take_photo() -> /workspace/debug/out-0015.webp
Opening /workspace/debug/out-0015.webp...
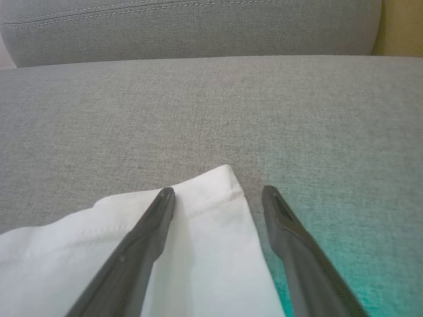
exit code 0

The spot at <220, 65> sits 6 inches from the camera.
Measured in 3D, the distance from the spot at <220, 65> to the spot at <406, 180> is 5 inches.
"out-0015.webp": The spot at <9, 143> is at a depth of 6 inches.
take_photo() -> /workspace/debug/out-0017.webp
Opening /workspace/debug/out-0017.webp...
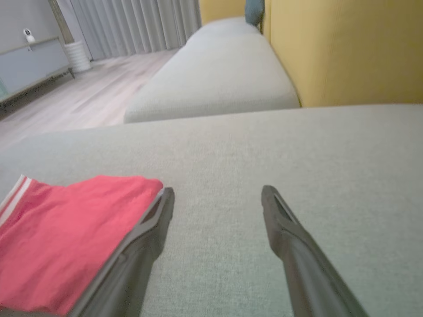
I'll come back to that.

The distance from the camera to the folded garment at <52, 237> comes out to 9 inches.
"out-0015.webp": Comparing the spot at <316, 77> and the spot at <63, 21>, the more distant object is the spot at <63, 21>.
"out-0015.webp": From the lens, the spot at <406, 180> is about 4 inches away.
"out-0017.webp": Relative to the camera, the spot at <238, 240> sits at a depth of 9 inches.
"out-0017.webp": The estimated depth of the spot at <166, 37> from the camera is 140 inches.
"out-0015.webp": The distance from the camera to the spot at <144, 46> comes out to 12 inches.
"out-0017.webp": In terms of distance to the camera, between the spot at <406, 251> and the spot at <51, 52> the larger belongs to the spot at <51, 52>.
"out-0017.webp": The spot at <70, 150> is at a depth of 17 inches.
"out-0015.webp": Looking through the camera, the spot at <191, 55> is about 12 inches away.
